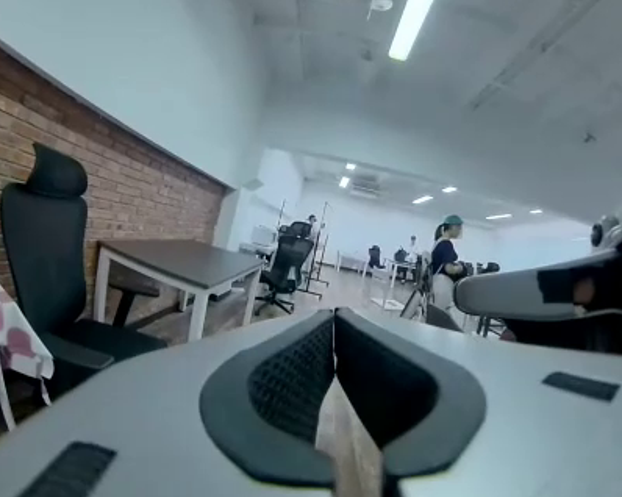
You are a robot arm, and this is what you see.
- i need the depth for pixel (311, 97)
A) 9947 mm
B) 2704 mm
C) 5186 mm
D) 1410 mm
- B
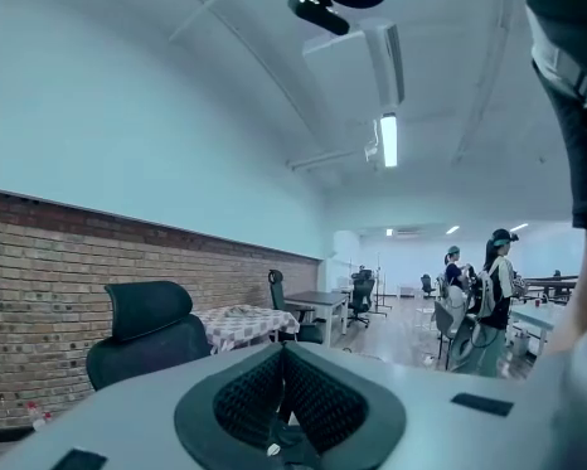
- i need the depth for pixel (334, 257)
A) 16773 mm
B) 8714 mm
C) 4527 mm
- C
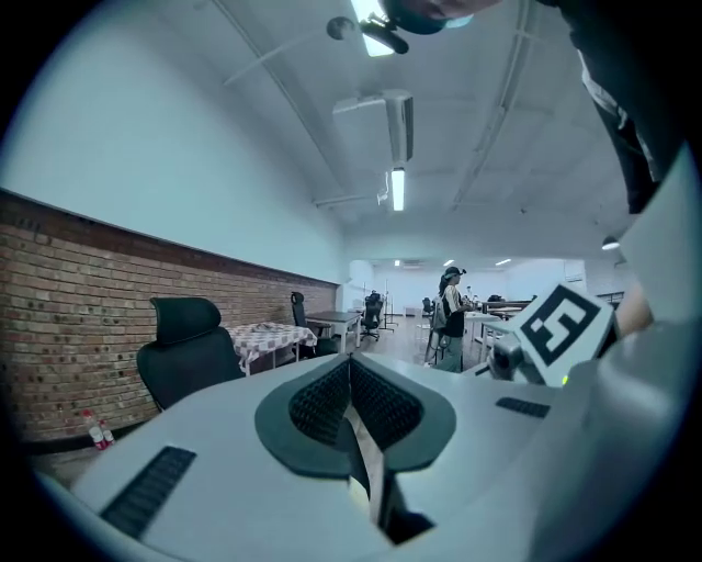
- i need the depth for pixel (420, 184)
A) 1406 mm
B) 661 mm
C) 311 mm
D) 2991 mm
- D
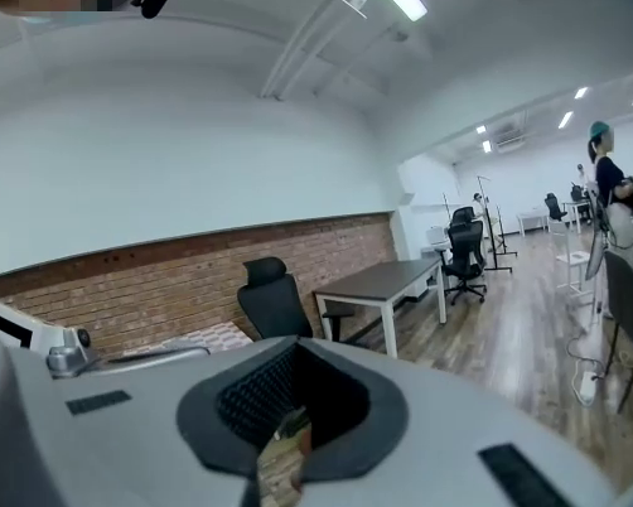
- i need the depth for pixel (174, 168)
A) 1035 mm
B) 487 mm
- A
